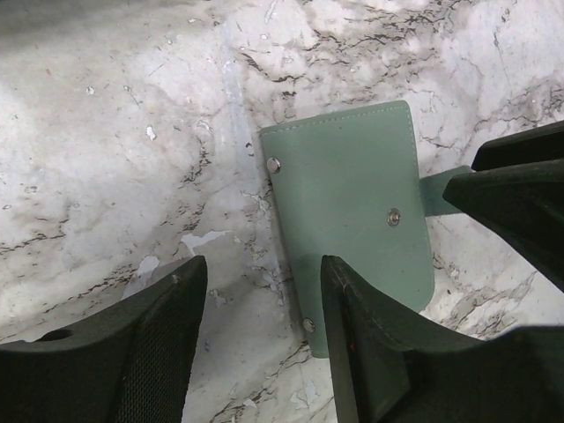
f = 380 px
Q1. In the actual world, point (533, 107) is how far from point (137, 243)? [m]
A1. 0.282m.

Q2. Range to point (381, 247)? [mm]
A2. 179mm.

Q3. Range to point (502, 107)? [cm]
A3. 25.3cm.

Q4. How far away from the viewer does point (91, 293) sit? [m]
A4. 0.133m.

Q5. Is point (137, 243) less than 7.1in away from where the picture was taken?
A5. Yes.

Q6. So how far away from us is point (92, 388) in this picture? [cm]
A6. 5.7cm.

